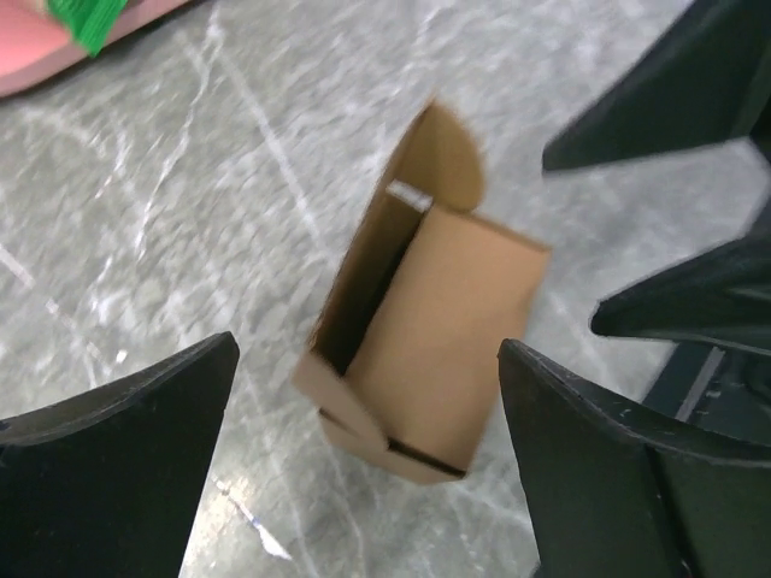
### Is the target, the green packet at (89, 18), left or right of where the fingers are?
left

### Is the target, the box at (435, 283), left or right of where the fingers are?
right

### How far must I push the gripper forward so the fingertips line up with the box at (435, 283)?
~5.2cm

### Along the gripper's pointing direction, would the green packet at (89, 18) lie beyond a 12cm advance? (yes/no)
yes

